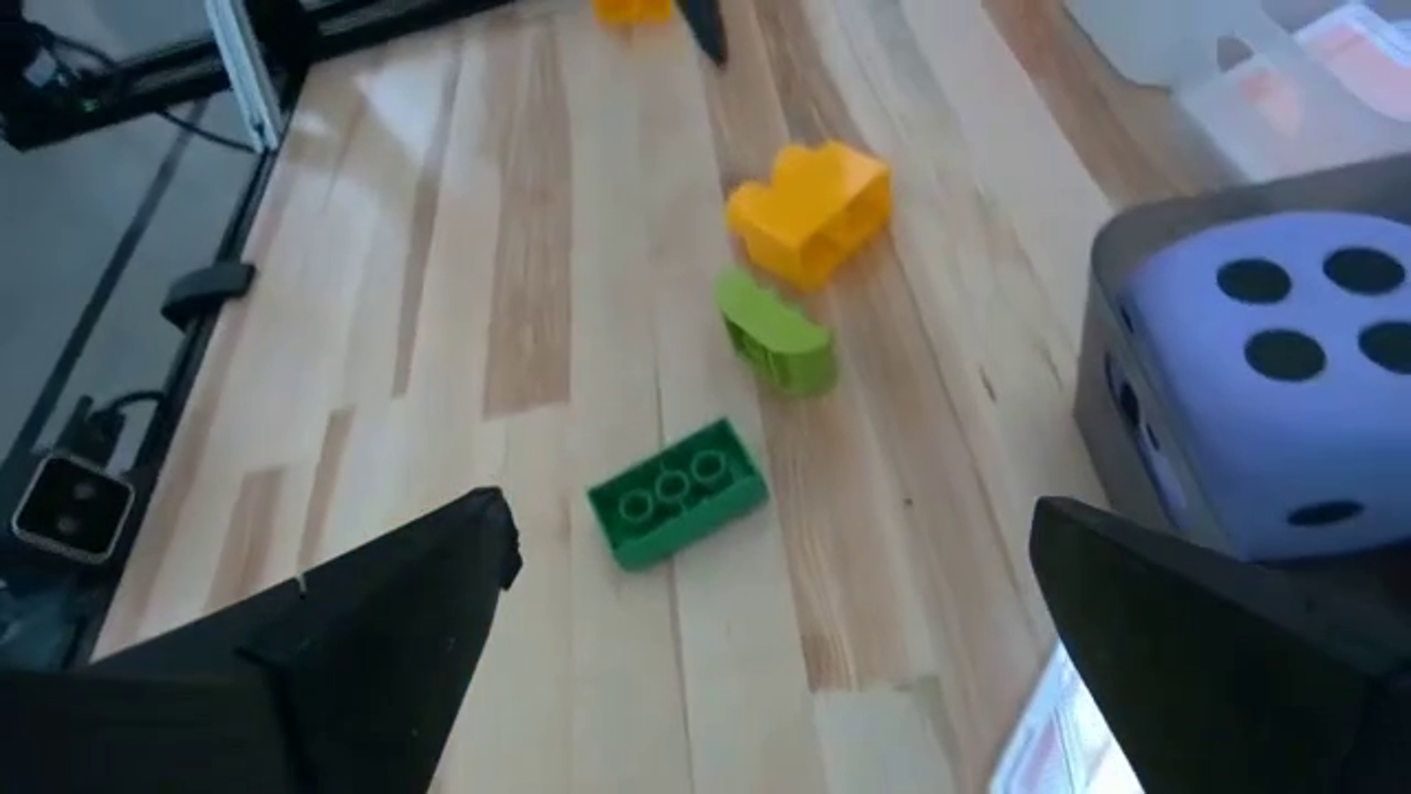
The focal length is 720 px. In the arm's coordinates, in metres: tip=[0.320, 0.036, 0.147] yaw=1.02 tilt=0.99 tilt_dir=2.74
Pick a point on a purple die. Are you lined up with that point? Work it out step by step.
Purple die: pixel (1266, 307)
Where the gripper would land if lowered straight down: (849, 730)
Offset right in the image ≈ 0.128 m
Offset up in the image ≈ 0.086 m
Image right, in the arm's axes = (cos(yaw), sin(yaw)) = (cos(1.02), sin(1.02)) = (0.523, 0.852)
Image up, in the arm's axes = (-sin(yaw), cos(yaw)) = (-0.852, 0.523)
Move = offset right · image right + offset up · image up = 0.128 · (0.523, 0.852) + 0.086 · (-0.852, 0.523) = (-0.006, 0.154) m
Target = tip + move = (0.320, 0.036) + (-0.006, 0.154) = (0.314, 0.190) m
Length of the move = √((-0.006)² + 0.154²) = 0.154 m
Lined up (within 0.02 m)? 0.154 ≥ 0.02, so no
